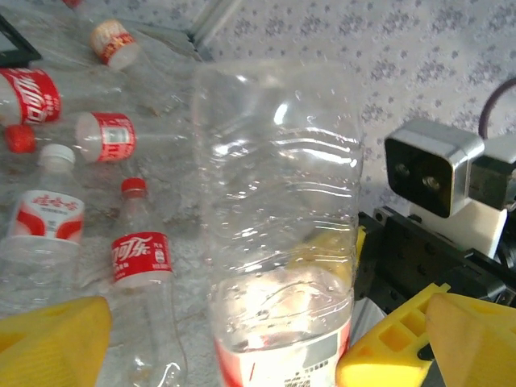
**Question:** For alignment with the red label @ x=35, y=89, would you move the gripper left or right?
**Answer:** Left

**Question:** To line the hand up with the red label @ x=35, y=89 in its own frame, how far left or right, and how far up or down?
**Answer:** Left by 253 mm, up by 28 mm

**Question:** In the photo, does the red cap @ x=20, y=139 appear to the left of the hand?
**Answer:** Yes

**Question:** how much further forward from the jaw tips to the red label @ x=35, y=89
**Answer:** 287 mm

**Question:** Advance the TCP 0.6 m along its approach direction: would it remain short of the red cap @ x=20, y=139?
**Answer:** No

